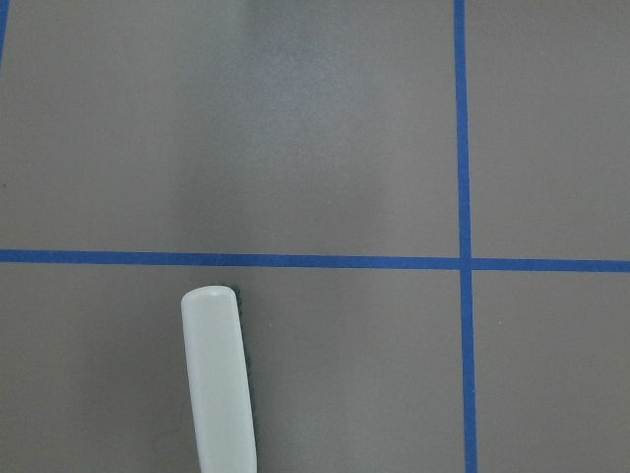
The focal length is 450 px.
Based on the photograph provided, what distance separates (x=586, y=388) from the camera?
37.3 cm

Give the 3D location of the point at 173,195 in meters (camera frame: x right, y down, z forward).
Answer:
(-0.115, -0.032, 0.369)

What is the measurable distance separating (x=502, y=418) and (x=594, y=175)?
0.722 feet

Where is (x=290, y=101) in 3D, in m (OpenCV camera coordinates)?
(-0.021, -0.113, 0.384)

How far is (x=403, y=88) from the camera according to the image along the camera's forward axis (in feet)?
1.283

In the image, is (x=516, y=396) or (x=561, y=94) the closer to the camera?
(x=516, y=396)

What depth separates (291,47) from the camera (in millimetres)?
389

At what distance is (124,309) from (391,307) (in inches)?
8.34

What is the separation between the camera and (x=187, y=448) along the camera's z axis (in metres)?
0.348

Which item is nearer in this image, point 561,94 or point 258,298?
point 258,298

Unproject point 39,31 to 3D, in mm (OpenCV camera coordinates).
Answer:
(-231, -170, 378)

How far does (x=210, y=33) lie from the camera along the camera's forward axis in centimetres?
38.6

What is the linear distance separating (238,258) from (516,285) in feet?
0.756

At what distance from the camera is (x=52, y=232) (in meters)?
0.360

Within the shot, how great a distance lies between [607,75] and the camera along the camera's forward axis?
15.92 inches

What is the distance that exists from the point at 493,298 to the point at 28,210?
1.255 feet

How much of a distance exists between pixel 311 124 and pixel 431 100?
106 mm

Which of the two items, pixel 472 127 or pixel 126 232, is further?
pixel 472 127

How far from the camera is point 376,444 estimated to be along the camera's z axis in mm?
358

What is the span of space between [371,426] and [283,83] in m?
0.289

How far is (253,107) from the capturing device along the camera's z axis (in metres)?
0.381
